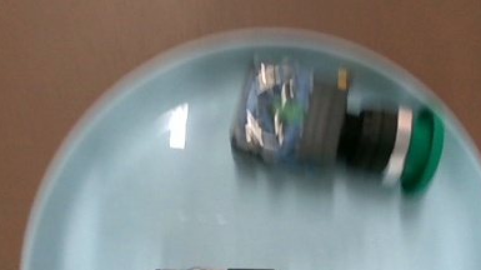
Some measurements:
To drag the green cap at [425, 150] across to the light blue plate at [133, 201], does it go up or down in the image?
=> down
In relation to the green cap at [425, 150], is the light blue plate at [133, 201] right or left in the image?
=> left
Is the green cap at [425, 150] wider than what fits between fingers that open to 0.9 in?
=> no
